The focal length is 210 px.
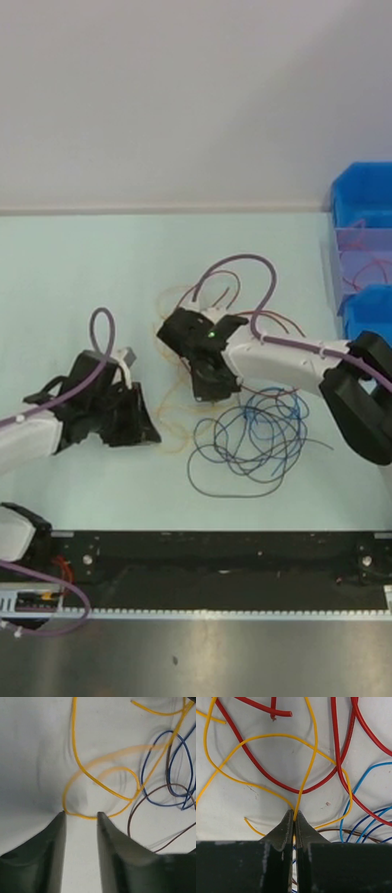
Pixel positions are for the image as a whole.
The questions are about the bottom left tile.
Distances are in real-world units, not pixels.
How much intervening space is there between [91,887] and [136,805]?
0.097 meters

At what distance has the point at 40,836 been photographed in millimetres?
98

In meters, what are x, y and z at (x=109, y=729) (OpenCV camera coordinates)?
(0.008, -0.048, 0.150)

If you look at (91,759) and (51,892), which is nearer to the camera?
(51,892)

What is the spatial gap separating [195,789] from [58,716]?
194mm

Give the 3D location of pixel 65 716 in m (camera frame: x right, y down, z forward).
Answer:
(-0.021, -0.049, 0.127)

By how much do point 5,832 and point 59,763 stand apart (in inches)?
2.32

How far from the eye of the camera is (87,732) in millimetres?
141

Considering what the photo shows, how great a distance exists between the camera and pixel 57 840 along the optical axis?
3.83 inches

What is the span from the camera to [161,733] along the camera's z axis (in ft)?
0.598

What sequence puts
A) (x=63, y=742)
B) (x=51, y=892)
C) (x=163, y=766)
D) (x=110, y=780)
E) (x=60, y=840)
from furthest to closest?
(x=163, y=766) > (x=110, y=780) > (x=63, y=742) > (x=60, y=840) > (x=51, y=892)

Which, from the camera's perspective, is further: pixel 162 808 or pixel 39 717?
pixel 162 808

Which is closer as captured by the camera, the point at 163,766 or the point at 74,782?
the point at 74,782

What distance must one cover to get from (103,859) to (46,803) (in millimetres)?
64

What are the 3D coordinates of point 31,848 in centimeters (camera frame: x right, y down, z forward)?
(-2.7, 2.2, 8.3)

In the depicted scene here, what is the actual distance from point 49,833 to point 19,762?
5.0 cm

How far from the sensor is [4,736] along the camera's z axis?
11.1 centimetres

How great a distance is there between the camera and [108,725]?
148 mm

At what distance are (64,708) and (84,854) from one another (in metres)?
0.126

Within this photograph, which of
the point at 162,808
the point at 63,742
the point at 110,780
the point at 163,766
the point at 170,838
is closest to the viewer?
the point at 63,742

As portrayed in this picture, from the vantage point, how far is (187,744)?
211mm

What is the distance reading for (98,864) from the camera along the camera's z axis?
0.208 metres

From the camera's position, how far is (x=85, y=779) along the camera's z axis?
15.6cm
